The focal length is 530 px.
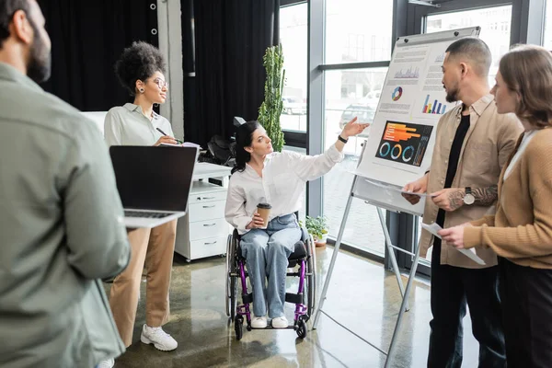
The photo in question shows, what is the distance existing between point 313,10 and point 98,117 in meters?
1.98

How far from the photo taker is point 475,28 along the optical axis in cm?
231

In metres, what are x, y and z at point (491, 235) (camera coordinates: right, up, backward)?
(0.66, -0.16, -1.60)

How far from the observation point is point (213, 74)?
17.4ft

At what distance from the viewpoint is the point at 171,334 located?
2943 millimetres

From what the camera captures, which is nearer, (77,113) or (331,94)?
(77,113)

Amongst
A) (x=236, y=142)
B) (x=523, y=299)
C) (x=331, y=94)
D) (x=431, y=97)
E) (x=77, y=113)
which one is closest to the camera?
(x=77, y=113)

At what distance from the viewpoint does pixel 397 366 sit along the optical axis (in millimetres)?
2537

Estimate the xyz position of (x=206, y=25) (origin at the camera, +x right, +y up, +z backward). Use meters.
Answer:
(-0.71, 1.62, -5.36)

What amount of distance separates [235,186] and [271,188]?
20 centimetres

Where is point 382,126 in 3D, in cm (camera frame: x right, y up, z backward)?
(55, 30, -271)

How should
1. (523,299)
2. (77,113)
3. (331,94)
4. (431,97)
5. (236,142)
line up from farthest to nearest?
(331,94) → (236,142) → (431,97) → (523,299) → (77,113)

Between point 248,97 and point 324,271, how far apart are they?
184 centimetres

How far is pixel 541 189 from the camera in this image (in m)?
1.48

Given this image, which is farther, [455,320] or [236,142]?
[236,142]

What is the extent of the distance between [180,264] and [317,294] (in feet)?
4.02

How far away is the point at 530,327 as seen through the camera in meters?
1.56

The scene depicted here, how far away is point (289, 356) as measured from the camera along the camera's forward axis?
2668 mm

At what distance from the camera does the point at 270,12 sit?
4453 mm

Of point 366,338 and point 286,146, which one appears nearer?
point 366,338

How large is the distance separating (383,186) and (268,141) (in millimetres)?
707

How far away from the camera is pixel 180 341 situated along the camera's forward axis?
286 centimetres

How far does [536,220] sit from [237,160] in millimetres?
1794
